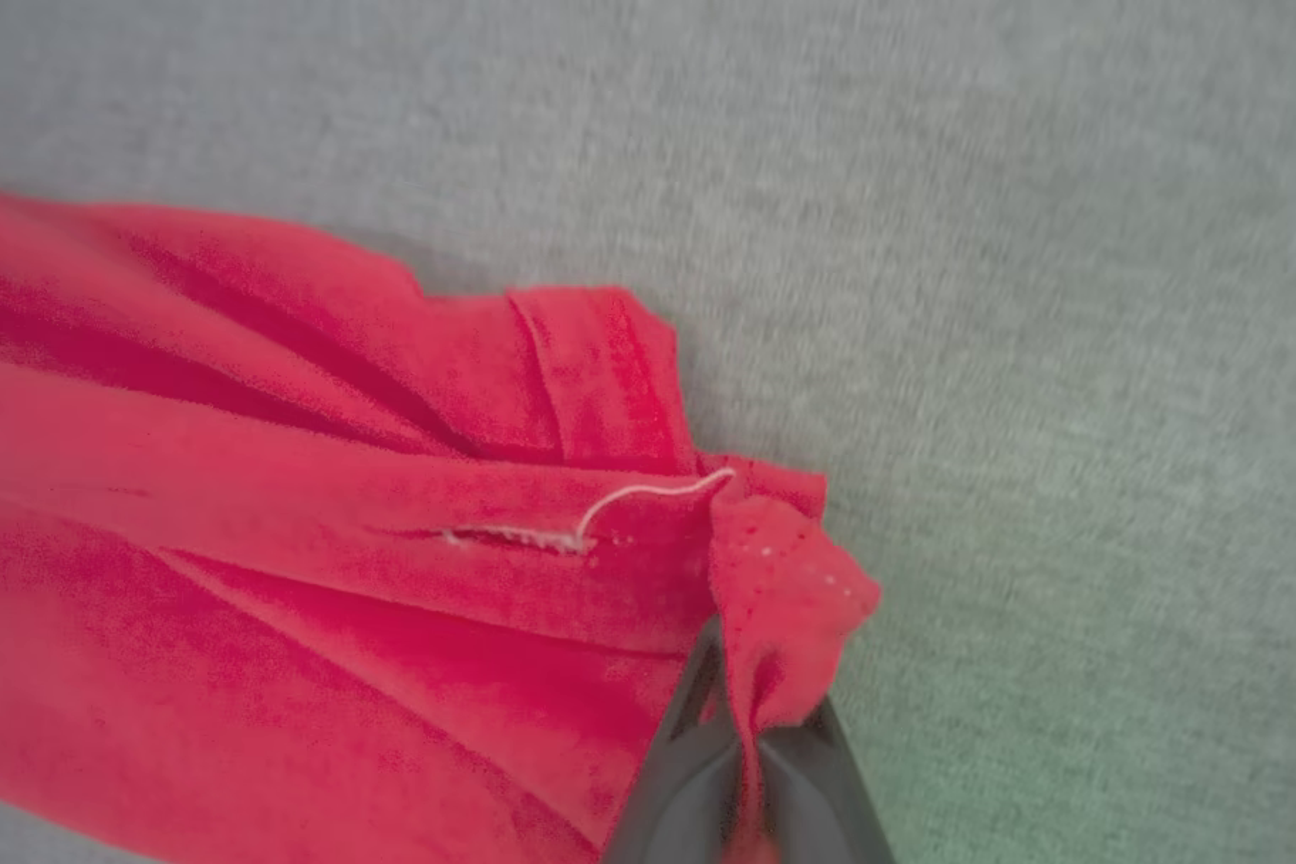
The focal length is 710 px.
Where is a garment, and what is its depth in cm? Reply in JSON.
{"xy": [296, 537], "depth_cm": 11.8}
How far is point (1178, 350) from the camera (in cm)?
11.6
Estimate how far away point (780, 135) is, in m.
0.125
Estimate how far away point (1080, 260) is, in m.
0.118
